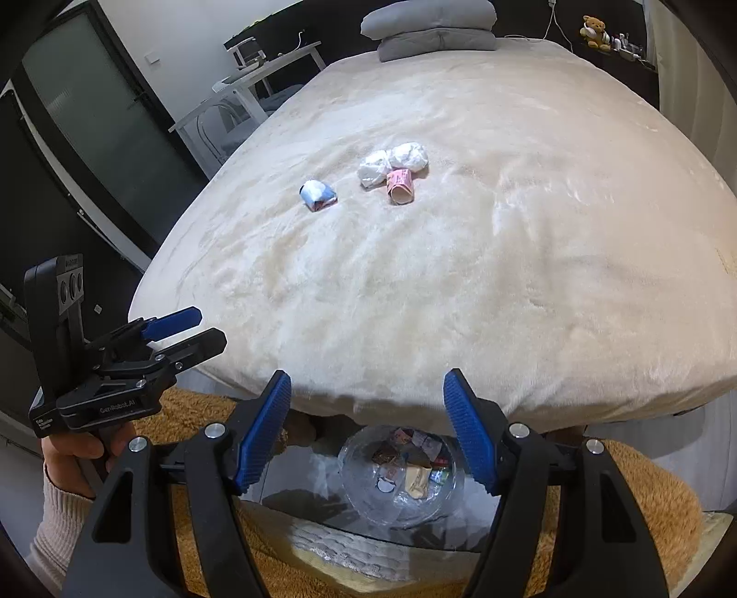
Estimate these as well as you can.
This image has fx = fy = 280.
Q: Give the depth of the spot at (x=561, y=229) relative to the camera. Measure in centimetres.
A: 25.6 cm
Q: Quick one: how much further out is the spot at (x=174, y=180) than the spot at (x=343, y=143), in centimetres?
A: 78.2 cm
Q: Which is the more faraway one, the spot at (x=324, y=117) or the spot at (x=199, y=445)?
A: The spot at (x=324, y=117)
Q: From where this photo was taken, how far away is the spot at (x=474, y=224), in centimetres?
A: 29.8 cm
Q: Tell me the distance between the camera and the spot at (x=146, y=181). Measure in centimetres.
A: 108.9 cm
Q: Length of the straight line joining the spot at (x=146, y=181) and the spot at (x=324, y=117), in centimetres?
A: 116.7 cm
